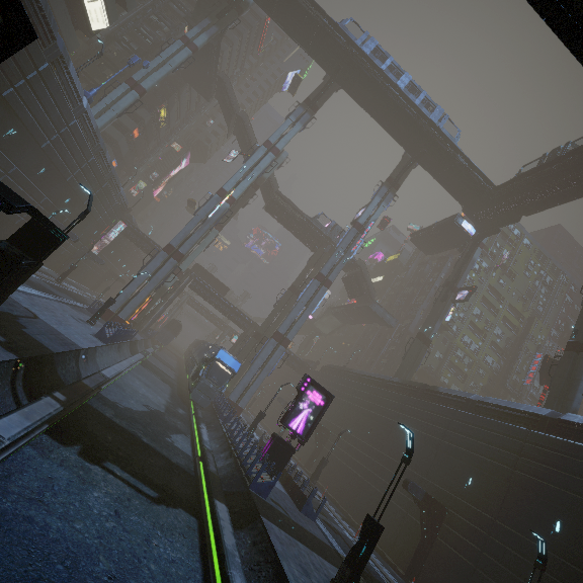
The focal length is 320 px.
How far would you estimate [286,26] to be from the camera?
40712 mm

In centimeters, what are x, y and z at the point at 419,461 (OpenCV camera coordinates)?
(1047, 1387, 2720)

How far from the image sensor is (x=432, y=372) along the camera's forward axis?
57.2 metres

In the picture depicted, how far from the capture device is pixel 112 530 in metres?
7.92

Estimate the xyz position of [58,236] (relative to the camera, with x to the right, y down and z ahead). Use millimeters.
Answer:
(-7444, -1768, 10108)

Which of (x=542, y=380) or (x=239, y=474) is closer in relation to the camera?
(x=239, y=474)

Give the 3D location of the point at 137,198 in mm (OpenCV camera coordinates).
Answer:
(-37786, -22704, 77706)

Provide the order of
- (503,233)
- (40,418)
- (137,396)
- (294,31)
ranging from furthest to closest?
(503,233), (294,31), (137,396), (40,418)

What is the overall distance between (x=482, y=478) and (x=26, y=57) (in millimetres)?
39654

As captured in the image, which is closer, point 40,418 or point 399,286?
point 40,418

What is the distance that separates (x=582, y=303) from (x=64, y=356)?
131 ft

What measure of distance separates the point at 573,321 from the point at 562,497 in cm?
6815

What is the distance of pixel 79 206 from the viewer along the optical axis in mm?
36484

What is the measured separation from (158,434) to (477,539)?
19.7 metres

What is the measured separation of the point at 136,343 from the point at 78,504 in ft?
103

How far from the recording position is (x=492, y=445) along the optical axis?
2324 centimetres

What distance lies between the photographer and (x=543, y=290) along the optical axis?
68.6 metres

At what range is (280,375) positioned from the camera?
68.0 metres

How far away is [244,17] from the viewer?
61640mm

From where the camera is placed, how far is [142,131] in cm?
5584

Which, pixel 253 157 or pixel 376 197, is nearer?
pixel 253 157

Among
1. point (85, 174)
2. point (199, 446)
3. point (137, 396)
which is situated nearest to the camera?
point (199, 446)

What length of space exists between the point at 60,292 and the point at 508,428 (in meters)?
37.6
